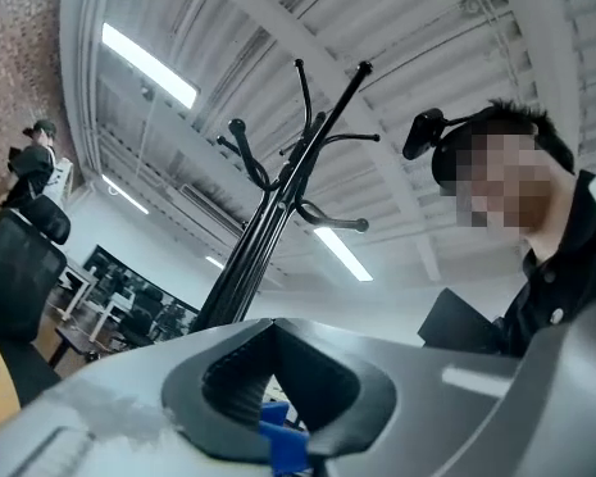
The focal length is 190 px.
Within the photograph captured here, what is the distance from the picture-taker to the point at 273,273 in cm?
478.8

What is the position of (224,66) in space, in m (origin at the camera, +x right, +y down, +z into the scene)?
(-0.649, -1.640, 1.337)

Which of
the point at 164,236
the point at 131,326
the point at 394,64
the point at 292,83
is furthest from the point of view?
the point at 164,236

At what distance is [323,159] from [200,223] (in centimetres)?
261.3

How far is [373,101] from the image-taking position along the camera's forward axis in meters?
1.388

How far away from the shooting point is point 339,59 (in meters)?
1.168

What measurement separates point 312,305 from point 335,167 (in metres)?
2.960

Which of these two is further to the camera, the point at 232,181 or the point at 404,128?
the point at 232,181

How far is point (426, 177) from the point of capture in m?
1.810

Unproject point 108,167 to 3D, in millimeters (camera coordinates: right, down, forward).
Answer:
(-4433, -1629, 3078)

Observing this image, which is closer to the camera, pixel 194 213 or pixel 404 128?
pixel 404 128

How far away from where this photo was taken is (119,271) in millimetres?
3542

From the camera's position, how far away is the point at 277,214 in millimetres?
259

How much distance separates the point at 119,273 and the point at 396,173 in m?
5.736

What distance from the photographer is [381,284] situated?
334.1 cm

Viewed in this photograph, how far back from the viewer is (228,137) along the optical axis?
205.3 cm

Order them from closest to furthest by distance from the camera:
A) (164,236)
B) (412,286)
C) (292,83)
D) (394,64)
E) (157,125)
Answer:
1. (394,64)
2. (292,83)
3. (157,125)
4. (412,286)
5. (164,236)

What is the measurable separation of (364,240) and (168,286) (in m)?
4.749

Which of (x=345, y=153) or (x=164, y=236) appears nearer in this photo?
(x=345, y=153)

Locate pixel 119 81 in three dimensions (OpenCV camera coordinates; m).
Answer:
(-2.110, -1.901, 1.300)

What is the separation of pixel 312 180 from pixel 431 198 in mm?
1414

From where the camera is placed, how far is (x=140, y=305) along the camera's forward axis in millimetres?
2225

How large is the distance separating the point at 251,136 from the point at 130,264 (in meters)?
4.421
